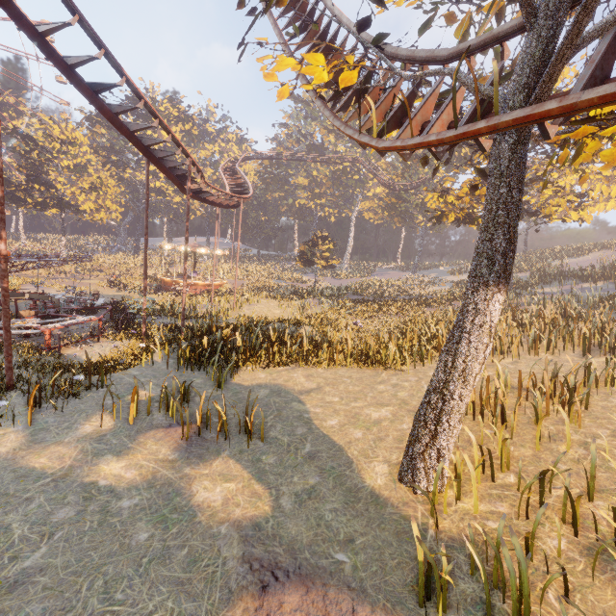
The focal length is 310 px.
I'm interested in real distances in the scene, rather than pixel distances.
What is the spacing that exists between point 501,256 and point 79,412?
33.9ft

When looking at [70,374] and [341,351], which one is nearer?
[70,374]

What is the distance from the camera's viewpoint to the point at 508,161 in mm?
4734

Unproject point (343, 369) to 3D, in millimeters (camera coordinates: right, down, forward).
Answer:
(1466, 2550, 12852)

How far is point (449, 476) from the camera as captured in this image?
6.25 metres

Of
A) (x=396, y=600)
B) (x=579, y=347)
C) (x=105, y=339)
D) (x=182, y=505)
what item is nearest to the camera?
(x=396, y=600)

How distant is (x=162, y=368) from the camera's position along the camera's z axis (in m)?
11.6

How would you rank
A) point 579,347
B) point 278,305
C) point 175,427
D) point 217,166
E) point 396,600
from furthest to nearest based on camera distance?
point 217,166, point 278,305, point 579,347, point 175,427, point 396,600

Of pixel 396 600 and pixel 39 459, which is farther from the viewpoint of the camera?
pixel 39 459

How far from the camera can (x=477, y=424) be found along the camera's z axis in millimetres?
8008

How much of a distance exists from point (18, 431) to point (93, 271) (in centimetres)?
4682

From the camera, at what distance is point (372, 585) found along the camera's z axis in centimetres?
429

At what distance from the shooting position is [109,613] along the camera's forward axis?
388 cm

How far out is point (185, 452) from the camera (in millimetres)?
7168

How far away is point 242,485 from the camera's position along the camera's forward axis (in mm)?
6250

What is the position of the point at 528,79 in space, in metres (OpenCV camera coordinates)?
(3.18, -3.29, 4.43)

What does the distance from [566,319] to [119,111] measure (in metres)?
21.8

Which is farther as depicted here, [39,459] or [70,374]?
[70,374]

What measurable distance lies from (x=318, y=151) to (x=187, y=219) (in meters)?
51.0

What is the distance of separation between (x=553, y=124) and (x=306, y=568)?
7232mm

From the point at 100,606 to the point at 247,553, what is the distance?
75.4 inches

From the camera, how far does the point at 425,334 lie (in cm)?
1594

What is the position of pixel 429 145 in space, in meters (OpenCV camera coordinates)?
(2.23, -2.97, 5.64)
